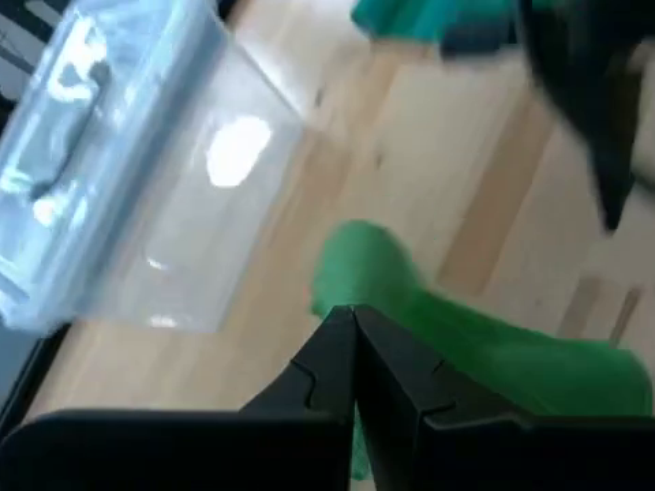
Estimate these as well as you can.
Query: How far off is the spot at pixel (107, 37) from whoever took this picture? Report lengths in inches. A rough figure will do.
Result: 13
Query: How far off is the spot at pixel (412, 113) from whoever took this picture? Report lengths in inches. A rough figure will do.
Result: 14
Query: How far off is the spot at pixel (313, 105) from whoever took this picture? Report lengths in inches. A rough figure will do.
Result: 16
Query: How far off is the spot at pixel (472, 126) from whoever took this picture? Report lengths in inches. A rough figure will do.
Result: 13
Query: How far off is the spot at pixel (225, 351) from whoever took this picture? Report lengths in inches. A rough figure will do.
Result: 15
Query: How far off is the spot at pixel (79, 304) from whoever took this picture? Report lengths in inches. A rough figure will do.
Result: 10
